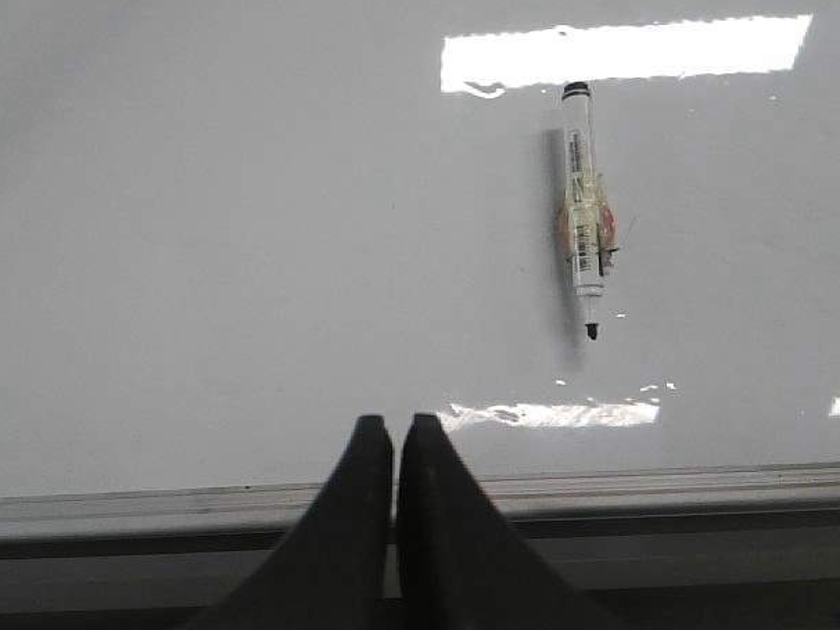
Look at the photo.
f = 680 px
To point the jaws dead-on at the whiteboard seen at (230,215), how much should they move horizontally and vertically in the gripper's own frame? 8.6 cm left and 3.0 cm down
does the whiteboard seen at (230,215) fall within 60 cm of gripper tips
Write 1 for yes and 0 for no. 1
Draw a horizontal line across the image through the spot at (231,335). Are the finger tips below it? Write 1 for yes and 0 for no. 1
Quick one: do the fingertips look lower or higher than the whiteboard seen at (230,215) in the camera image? lower
